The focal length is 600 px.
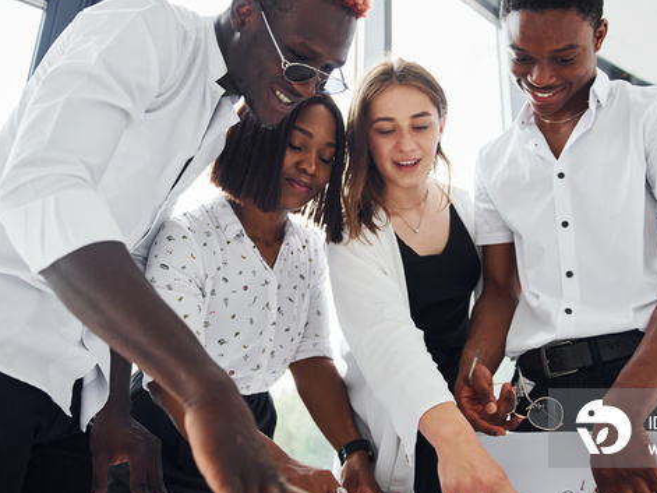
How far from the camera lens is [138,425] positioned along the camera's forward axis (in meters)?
1.02

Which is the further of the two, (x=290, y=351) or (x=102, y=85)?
(x=290, y=351)

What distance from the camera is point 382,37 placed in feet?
8.26

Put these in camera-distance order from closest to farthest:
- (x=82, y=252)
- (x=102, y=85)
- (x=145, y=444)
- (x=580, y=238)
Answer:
(x=82, y=252), (x=102, y=85), (x=145, y=444), (x=580, y=238)

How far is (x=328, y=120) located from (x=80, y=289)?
0.93 metres

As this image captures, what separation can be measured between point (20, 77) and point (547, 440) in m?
1.55

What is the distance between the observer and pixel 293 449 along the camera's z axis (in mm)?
1940

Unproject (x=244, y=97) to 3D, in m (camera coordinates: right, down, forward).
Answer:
(-0.15, -0.26, 1.05)

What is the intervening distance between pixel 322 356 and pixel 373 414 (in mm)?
177

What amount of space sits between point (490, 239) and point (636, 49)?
3.07m

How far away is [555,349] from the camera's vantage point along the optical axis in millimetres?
1170

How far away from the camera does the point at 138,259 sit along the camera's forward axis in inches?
45.8

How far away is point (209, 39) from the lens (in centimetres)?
95

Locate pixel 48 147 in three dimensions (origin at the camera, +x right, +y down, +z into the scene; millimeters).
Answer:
(-281, -100, 596)

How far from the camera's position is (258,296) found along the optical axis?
124cm

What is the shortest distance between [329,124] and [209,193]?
0.38 metres

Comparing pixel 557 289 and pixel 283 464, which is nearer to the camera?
pixel 283 464

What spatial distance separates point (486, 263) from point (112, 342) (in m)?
1.06

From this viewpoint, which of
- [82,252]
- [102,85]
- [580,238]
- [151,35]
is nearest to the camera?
[82,252]

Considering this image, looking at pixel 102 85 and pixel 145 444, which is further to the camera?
pixel 145 444

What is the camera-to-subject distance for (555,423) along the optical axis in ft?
3.72

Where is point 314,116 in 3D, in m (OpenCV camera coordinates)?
(-0.03, -0.29, 1.34)

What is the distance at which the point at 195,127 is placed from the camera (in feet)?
3.13
